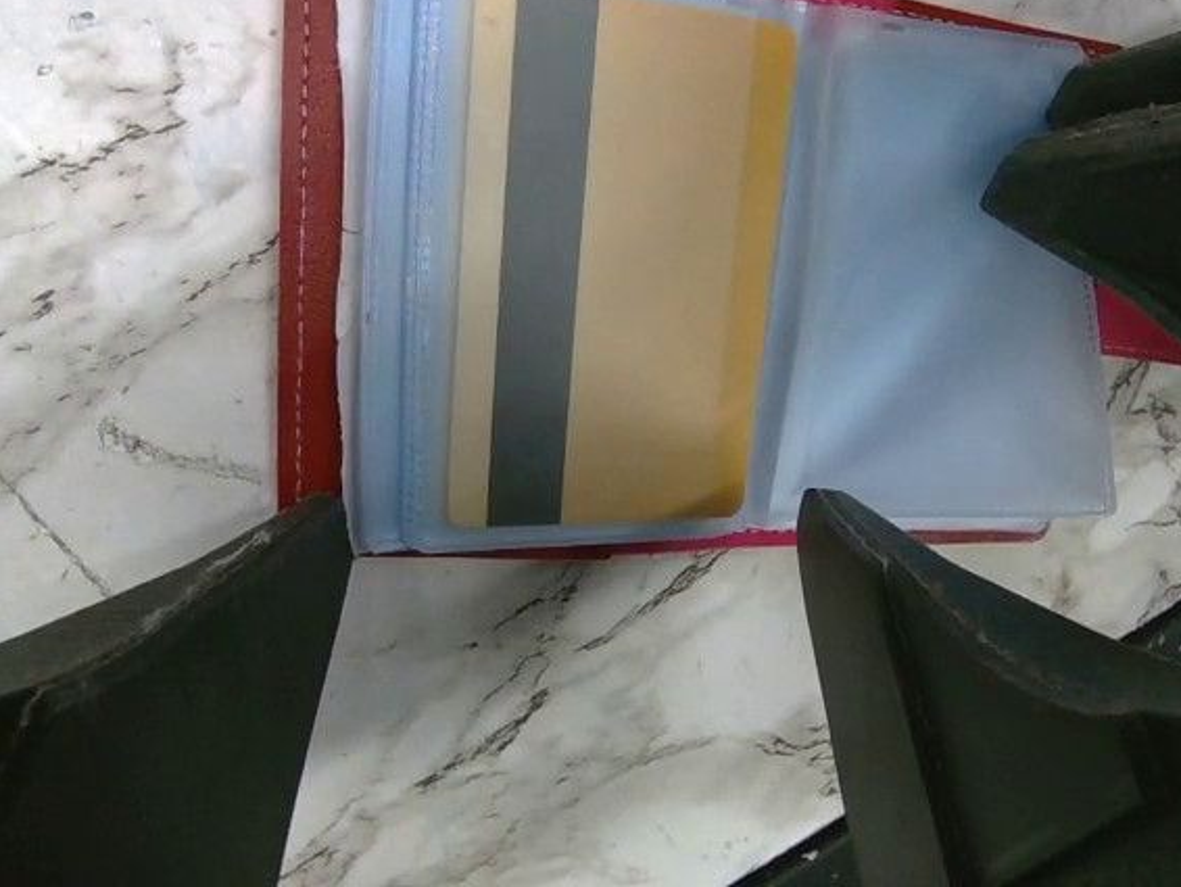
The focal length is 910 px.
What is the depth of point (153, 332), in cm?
13.8
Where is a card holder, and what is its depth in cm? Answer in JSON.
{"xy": [708, 312], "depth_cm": 15.7}
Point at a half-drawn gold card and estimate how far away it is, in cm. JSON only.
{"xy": [629, 94], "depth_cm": 15.1}
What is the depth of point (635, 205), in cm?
15.2
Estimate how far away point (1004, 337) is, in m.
0.179
